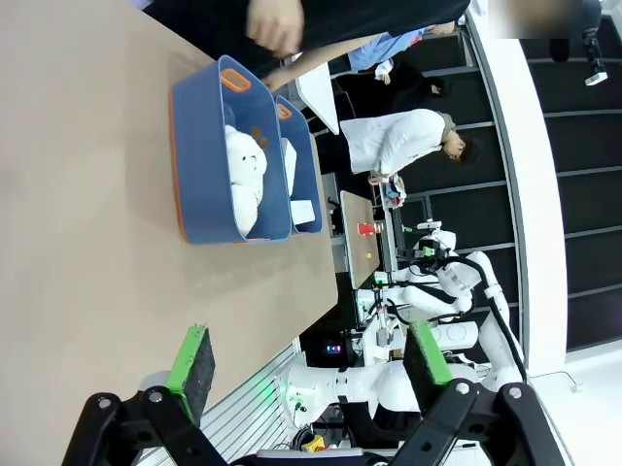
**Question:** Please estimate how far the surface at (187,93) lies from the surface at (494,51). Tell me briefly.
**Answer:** The distance is about 493 centimeters.

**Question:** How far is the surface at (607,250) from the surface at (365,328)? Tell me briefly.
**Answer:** It's about 369 centimeters.

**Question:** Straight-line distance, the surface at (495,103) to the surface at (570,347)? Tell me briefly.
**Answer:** About 343 centimeters, straight-line.

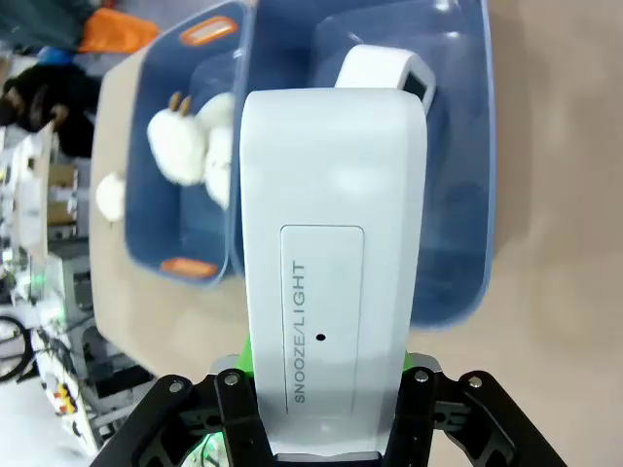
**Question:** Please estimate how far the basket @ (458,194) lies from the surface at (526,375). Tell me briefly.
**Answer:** The distance is about 16 centimeters.

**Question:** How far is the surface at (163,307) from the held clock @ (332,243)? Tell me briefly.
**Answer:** It's about 51 centimeters.

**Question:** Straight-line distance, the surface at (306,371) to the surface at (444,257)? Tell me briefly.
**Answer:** About 21 centimeters, straight-line.

